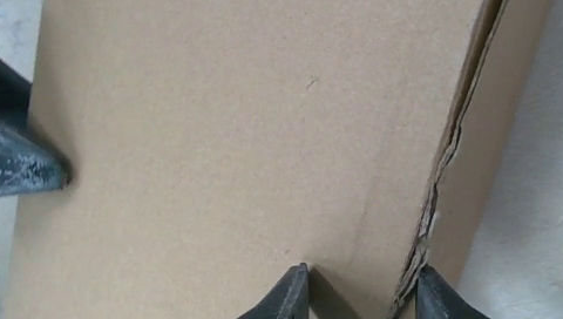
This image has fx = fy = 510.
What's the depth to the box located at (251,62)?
approx. 156 millimeters
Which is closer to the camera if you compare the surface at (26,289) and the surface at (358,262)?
the surface at (358,262)
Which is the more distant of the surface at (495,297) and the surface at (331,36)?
the surface at (495,297)
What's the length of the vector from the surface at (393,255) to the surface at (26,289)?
approx. 186 millimeters
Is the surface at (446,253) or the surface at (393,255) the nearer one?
the surface at (393,255)
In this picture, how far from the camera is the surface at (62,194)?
approx. 224 millimeters
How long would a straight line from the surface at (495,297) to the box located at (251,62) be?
approx. 117 millimeters
